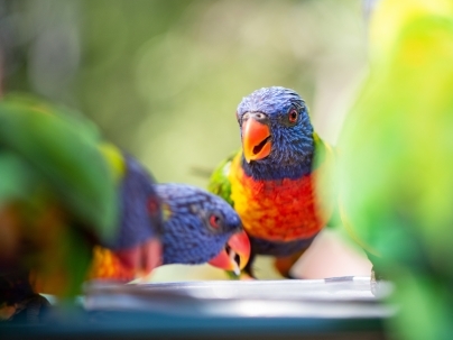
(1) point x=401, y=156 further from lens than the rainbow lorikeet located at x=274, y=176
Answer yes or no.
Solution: no
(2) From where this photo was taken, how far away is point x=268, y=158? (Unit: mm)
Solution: 731 mm from the camera.
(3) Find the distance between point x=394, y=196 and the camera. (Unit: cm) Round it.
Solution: Maybe 60 cm.
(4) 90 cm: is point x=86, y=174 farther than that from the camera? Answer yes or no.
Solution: no
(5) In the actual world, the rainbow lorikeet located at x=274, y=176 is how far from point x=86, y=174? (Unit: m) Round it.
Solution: approx 0.17 m
